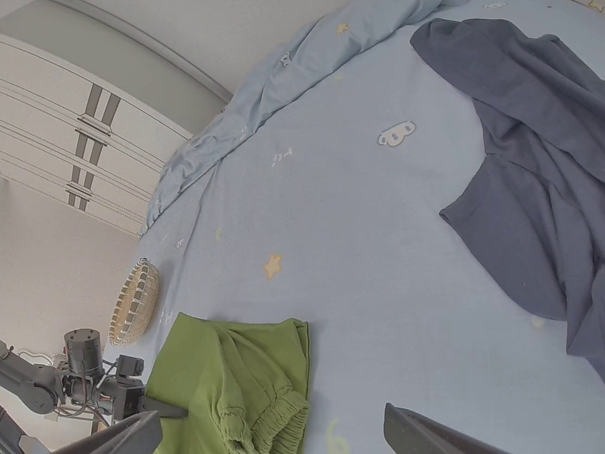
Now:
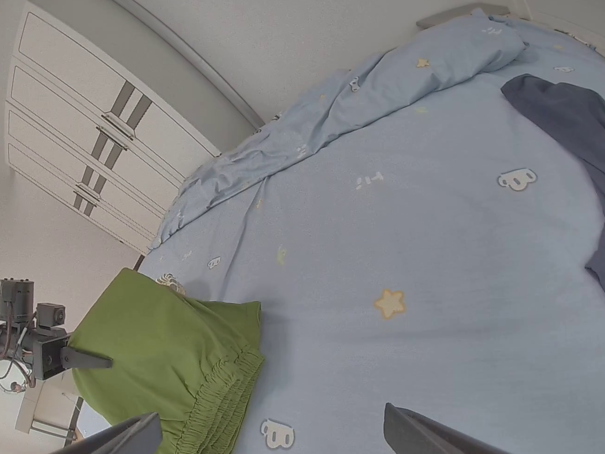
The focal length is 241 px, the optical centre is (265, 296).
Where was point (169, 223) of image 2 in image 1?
[151, 210]
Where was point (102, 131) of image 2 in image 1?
[81, 132]
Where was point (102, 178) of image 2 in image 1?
[90, 174]
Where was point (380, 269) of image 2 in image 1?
[271, 237]
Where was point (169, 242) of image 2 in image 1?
[154, 227]
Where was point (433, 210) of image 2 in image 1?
[317, 179]
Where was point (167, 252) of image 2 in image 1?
[152, 237]
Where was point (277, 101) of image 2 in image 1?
[245, 75]
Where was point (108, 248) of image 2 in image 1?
[107, 238]
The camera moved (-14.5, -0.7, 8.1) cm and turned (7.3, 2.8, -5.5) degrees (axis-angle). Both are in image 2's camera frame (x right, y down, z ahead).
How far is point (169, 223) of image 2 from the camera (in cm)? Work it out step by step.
Match in image 1: (151, 210)
Lens distortion: too large to triangulate
Depth by eye ≈ 106.8 cm
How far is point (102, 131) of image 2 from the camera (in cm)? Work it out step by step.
Match in image 1: (81, 132)
Lens distortion: too large to triangulate
Depth by eye ≈ 112.5 cm
